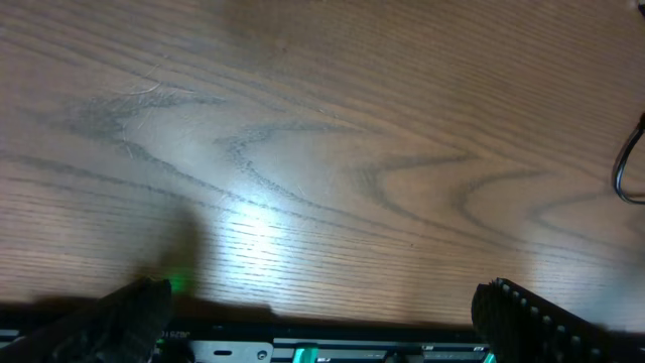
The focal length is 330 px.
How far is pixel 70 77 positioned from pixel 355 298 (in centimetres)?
29.7

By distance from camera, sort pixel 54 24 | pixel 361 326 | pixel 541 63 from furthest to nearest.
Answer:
pixel 361 326
pixel 541 63
pixel 54 24

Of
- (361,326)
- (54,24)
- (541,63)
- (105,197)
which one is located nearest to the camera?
(54,24)

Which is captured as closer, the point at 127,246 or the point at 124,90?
the point at 124,90

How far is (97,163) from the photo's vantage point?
231 mm

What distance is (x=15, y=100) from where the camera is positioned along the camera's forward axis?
0.206 m

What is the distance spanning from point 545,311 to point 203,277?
273 mm

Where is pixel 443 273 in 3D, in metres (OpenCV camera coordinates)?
(0.125, 0.096, 0.343)

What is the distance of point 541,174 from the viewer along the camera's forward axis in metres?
0.315

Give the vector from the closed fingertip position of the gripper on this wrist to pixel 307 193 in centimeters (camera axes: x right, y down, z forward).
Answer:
(-1.3, -2.5, 17.9)

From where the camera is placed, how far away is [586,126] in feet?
0.993

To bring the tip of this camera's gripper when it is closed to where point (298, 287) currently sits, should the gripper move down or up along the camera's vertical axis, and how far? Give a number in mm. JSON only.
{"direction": "down", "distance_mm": 67}

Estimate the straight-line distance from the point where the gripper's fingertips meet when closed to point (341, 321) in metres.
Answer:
0.271

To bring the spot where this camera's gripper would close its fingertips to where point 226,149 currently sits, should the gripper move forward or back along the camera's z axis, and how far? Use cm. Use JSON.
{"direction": "forward", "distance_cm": 15.0}

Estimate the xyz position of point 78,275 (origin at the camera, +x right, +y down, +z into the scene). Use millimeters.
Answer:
(-201, 76, 264)

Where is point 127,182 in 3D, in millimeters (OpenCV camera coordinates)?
(-146, 0, 241)

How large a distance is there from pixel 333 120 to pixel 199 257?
16.1cm

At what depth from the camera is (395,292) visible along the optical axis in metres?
0.340

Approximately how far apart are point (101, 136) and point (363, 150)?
191 mm

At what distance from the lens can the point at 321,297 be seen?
1.063 ft

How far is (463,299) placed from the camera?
1.199ft

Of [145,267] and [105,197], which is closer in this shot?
[105,197]

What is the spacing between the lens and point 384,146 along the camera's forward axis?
27.0cm

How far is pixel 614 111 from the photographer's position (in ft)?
0.992

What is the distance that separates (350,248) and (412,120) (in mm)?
128

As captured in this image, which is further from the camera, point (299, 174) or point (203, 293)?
point (203, 293)

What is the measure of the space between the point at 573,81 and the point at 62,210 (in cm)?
42.6
